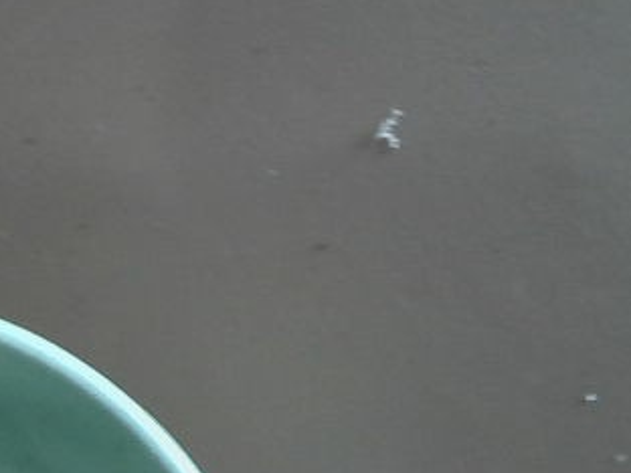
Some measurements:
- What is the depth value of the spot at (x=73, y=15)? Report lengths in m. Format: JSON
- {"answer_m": 0.221}
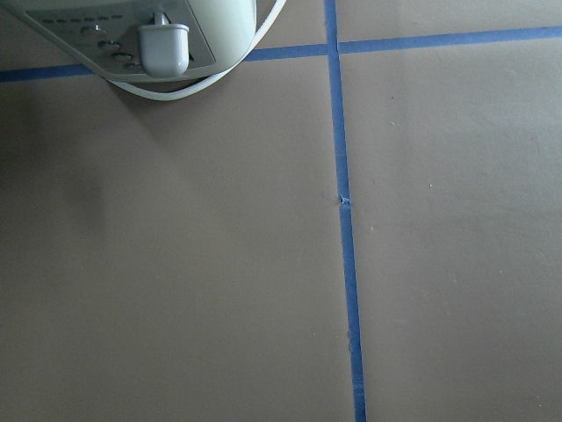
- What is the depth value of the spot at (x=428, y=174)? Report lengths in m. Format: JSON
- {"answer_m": 0.361}
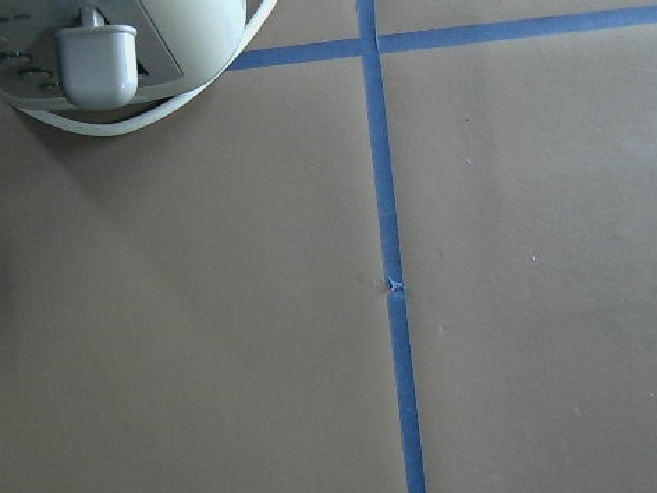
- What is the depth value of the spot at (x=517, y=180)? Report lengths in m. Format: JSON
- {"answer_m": 0.366}
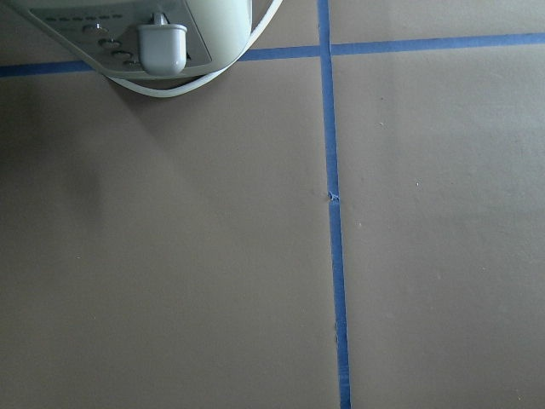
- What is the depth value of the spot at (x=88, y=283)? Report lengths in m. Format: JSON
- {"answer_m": 0.362}
